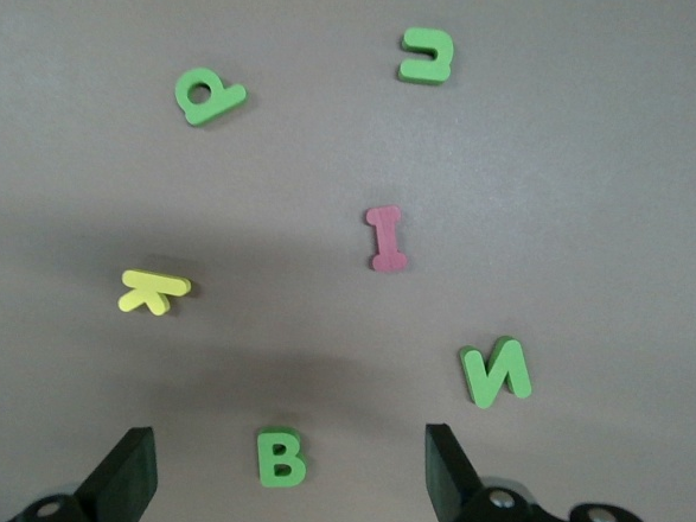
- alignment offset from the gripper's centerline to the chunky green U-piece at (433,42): right: 6.5 cm, then up: 16.0 cm
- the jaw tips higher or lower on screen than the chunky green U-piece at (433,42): lower
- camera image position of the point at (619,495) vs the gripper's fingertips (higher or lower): lower
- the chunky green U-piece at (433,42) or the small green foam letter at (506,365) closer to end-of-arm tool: small green foam letter
